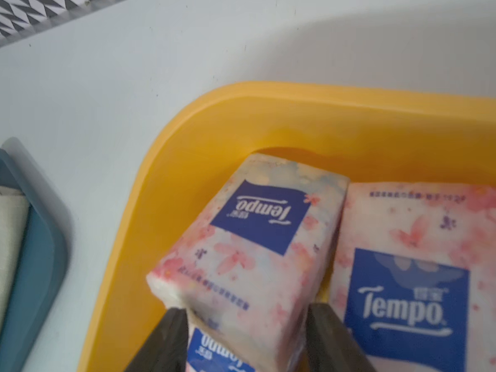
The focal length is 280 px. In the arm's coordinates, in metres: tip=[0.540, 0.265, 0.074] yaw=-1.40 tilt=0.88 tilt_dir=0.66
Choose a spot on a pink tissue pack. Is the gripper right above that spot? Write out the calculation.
Pink tissue pack: at (246, 253)
Going straight down, the gripper lands at: (236, 314)
Gap right in the image ≈ 0.004 m
Gap up in the image ≈ 0.018 m
Image right, in the arm's axes = (cos(yaw), sin(yaw)) = (cos(-1.40), sin(-1.40)) = (0.170, -0.985)
Image up, in the arm's axes = (-sin(yaw), cos(yaw)) = (0.985, 0.170)
Move = gap right * image right + gap up * image up = 0.004 * (0.170, -0.985) + 0.018 * (0.985, 0.170) = (0.018, -0.001) m
New position = tip + move = (0.540, 0.265) + (0.018, -0.001) = (0.558, 0.264) m
Length of the move = sqrt(0.018^2 + (-0.001)^2) = 0.018 m
Lined up (within 0.02 m)? 0.018 < 0.02, so yes
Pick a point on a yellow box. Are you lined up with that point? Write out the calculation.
Yellow box: at (198, 110)
Going straight down, the gripper lands at: (236, 314)
Gap right in the image ≈ -0.007 m
Gap up in the image ≈ 0.064 m
Image right, in the arm's axes = (cos(yaw), sin(yaw)) = (cos(-1.40), sin(-1.40)) = (0.170, -0.985)
Image up, in the arm's axes = (-sin(yaw), cos(yaw)) = (0.985, 0.170)
Move = gap right * image right + gap up * image up = -0.007 * (0.170, -0.985) + 0.064 * (0.985, 0.170) = (0.062, 0.018) m
New position = tip + move = (0.540, 0.265) + (0.062, 0.018) = (0.602, 0.283) m
Length of the move = sqrt(0.062^2 + 0.018^2) = 0.065 m
Lined up (within 0.02 m)? 0.065 >= 0.02, so no
